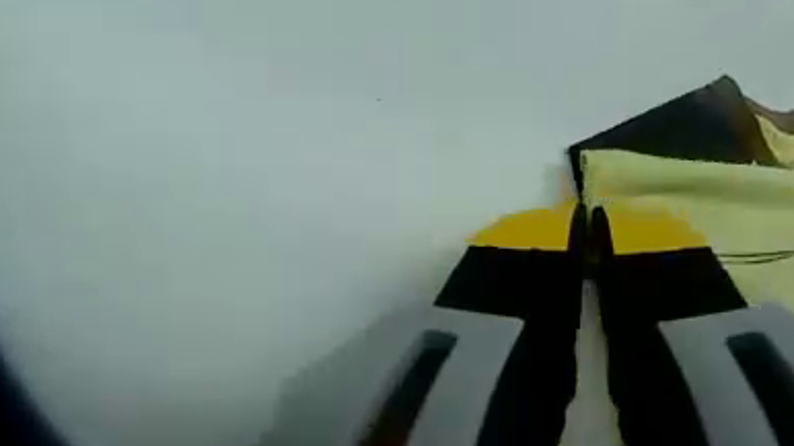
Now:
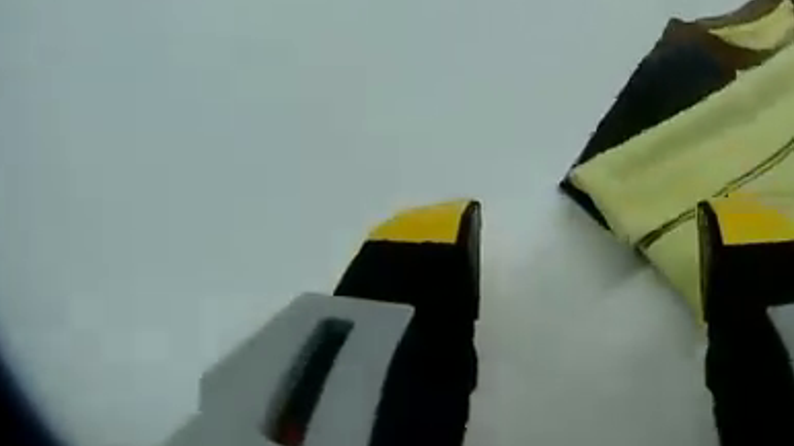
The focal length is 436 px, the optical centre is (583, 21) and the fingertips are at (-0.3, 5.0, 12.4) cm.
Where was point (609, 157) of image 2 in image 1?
[620, 157]
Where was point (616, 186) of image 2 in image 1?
[609, 184]
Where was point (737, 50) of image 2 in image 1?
[762, 144]
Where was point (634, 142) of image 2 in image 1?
[643, 159]
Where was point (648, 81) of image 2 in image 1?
[681, 114]
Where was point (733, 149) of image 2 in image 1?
[706, 221]
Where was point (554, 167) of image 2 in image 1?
[568, 126]
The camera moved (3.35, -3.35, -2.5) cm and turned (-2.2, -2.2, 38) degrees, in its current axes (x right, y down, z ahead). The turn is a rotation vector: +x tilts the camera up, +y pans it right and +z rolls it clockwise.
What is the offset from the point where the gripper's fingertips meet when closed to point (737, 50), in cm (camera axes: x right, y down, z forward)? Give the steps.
Same point in image 1: (762, 144)
Lens distortion: too large to triangulate
Depth by eye ≈ 24.4 cm
Right of the camera ≈ 9.0 cm
Down from the camera ≈ 1.7 cm
From the fingertips = (right, down, depth) - fingertips = (9.0, 1.7, 24.4) - (-0.3, 5.0, 12.4) = (9.3, -3.3, 12.0) cm
Is that point where the fingertips would close? no
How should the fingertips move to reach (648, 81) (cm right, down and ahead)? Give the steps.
Same point in image 1: (681, 114)
Lens distortion: small
Corrected for the turn = (681, 114) rotated by (2.2, 2.2, -38) degrees = (729, 13)
Disparity in x = 729 - 648 = 81 px
Pixels from centre = 729 - 583 = 146 px
Depth = (focal length × move right - pixels from centre × move ahead) / disparity = (436 × 3.35 - 146 × (-2.5)) / 81 = (1460.6 - (-365)) / 81 = 1825.6 / 81 = 22.5 cm
Right of the camera = (x - centre x) × depth / focal length = (648 - 583) × 22.5 / 436 = 3.4 cm
Down from the camera = (y - centre y) × depth / focal length = (81 - 21) × 22.5 / 436 = 3.1 cm
From the fingertips = (right, down, depth) - fingertips = (3.4, 3.1, 22.5) - (-0.3, 5.0, 12.4) = (3.7, -1.9, 10.1) cm
Is that point where the fingertips would close? no
